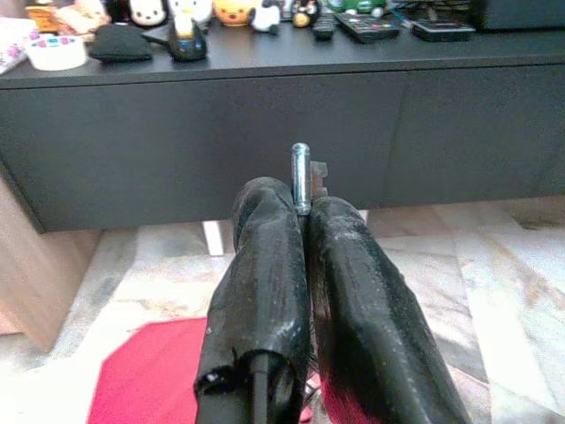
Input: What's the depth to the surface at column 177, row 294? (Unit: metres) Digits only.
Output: 0.956
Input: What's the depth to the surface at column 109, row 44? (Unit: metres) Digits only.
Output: 0.654
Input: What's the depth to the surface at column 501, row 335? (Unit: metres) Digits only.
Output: 0.840
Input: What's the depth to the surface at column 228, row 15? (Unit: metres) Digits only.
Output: 0.842
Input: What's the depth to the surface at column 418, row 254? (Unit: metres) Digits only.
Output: 1.038
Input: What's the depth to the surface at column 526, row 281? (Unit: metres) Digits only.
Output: 0.955
